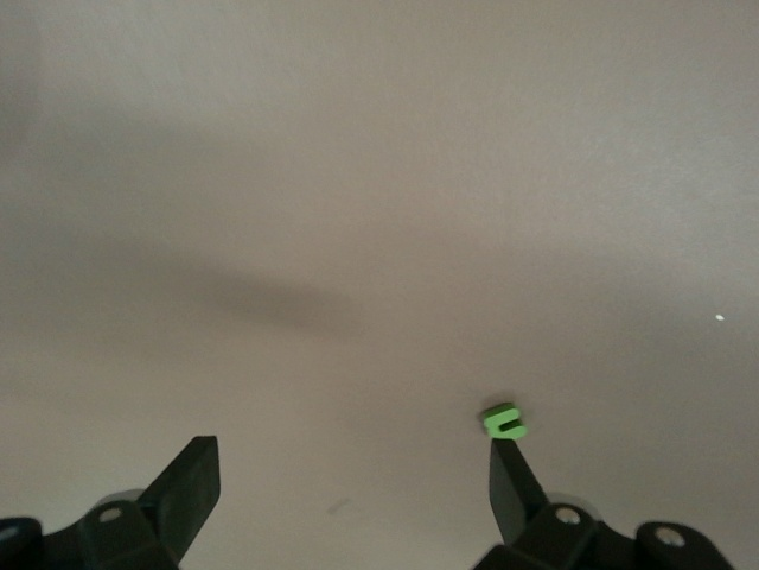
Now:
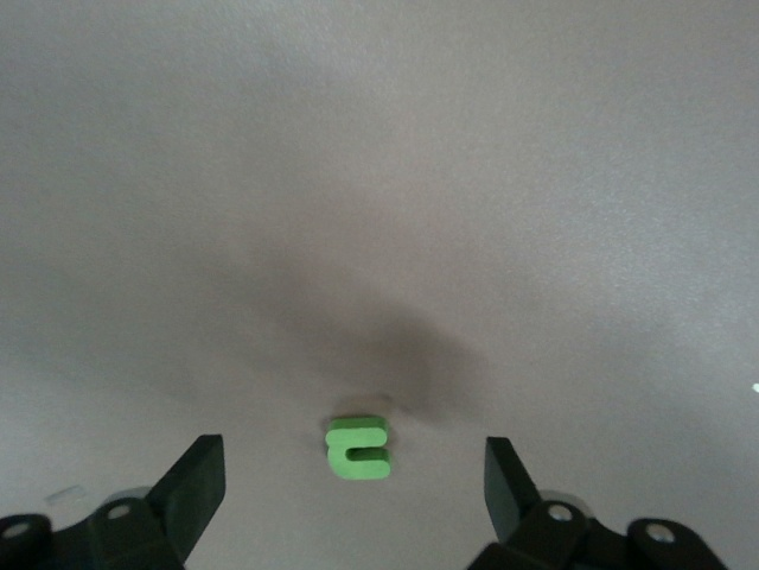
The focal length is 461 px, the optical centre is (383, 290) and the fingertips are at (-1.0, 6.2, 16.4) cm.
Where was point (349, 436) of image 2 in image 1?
[497, 418]
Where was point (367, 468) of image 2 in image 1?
[512, 432]
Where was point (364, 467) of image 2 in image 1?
[511, 432]
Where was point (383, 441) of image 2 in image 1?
[517, 415]
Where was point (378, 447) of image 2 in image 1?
[515, 419]
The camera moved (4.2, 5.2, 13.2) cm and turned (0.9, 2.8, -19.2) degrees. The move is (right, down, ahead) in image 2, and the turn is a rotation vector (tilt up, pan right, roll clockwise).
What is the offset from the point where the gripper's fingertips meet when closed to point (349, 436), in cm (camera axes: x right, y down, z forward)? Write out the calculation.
Same point in image 1: (497, 418)
Lens distortion: small
Without the rotation = (497, 418) rotated by (-0.9, -2.8, 19.2) degrees = (425, 451)
Disparity in x = 425 − 349 = 76 px
Pixels from centre = 425 − 383 = 42 px
Depth = (focal length × move right − pixels from centre × move ahead) / disparity = (461 × 4.2 − 42 × 13.2) / 76 = (1936.2 − 554.4) / 76 = 1381.8 / 76 = 18.2 cm
Right of the camera = (x − centre x) × depth / focal length = (349 − 383) × 18.2 / 461 = -1.3 cm
Down from the camera = (y − centre y) × depth / focal length = (436 − 290) × 18.2 / 461 = 5.8 cm
Offset = (right, down, depth) − fingertips = (-1.3, 5.8, 18.2) − (-1.0, 6.2, 16.4) = (-0.3, -0.4, 1.8) cm
Would the fingertips close on that exact spot? no
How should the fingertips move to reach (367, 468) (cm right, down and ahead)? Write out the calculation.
Same point in image 1: (512, 432)
Lens distortion: small
Without the rotation = (512, 432) rotated by (-0.9, -2.8, 19.2) degrees = (435, 469)
Disparity in x = 435 − 367 = 68 px
Pixels from centre = 435 − 383 = 52 px
Depth = (focal length × move right − pixels from centre × move ahead) / disparity = (461 × 4.2 − 52 × 13.2) / 68 = (1936.2 − 686.4) / 68 = 1249.8 / 68 = 18.4 cm
Right of the camera = (x − centre x) × depth / focal length = (367 − 383) × 18.4 / 461 = -0.6 cm
Down from the camera = (y − centre y) × depth / focal length = (468 − 290) × 18.4 / 461 = 7.1 cm
Offset = (right, down, depth) − fingertips = (-0.6, 7.1, 18.4) − (-1.0, 6.2, 16.4) = (0.4, 0.9, 2.0) cm
Would the fingertips close on that exact spot? no
